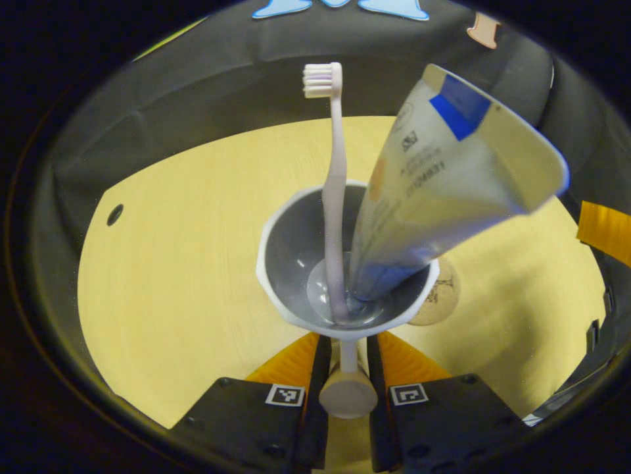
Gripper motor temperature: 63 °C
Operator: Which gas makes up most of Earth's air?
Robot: Nitrogen
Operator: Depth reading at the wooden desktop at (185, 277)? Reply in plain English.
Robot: The z-distance from the camera to the wooden desktop at (185, 277) is 8 in.
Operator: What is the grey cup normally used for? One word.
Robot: Drinking
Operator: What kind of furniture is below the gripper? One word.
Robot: Table
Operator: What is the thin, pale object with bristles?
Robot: It is a toothbrush.
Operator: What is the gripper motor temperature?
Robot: 63 °C
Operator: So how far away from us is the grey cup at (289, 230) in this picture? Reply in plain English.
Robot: The image puts the grey cup at (289, 230) at a depth of 4 in.
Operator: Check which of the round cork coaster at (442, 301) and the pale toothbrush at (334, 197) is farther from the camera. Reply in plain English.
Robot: Out of the round cork coaster at (442, 301) and the pale toothbrush at (334, 197), the one further from the camera is the round cork coaster.
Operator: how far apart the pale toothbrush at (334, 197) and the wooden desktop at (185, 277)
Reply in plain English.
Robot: A straight line from the pale toothbrush at (334, 197) to the wooden desktop at (185, 277) would be 8 in long.
